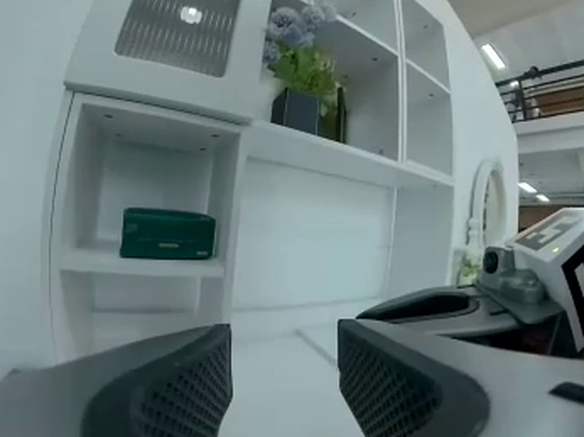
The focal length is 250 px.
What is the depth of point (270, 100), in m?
0.626
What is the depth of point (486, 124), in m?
1.477
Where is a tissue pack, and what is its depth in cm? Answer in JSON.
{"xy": [169, 235], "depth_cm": 41.2}
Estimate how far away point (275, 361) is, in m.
0.569
